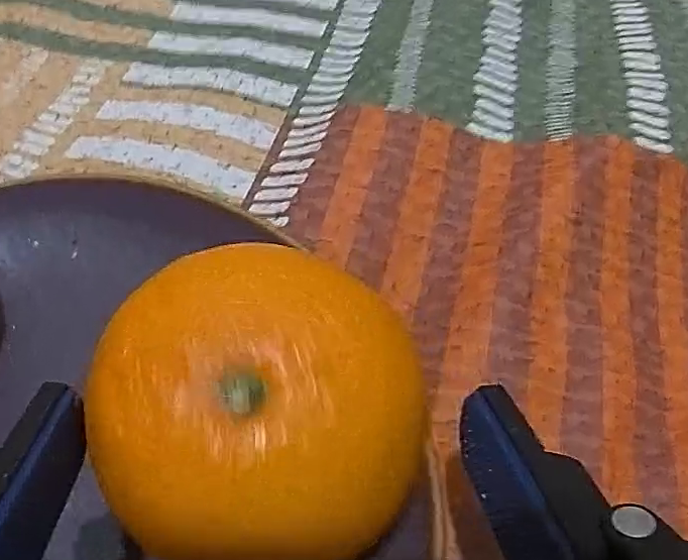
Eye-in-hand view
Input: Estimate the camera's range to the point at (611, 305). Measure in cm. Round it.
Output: 18
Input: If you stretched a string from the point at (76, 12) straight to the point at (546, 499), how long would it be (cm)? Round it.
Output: 29
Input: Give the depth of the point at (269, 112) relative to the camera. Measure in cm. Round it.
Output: 23
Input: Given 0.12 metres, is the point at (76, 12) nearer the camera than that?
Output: No
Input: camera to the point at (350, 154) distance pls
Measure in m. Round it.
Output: 0.21
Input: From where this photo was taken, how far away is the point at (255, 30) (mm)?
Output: 261
